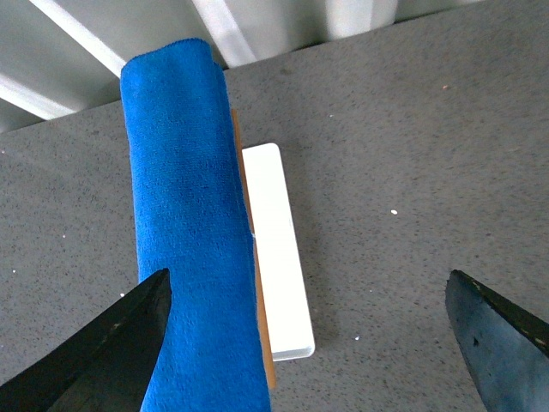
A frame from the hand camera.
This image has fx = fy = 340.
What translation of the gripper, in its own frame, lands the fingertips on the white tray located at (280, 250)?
left: 0.1 inches; down: 6.5 inches; forward: 9.4 inches
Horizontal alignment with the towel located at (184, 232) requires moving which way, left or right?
left
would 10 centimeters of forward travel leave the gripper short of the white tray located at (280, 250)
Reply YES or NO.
YES
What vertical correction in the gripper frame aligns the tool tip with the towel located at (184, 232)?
down: 2.6 inches
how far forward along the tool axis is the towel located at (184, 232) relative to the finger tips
4.9 inches
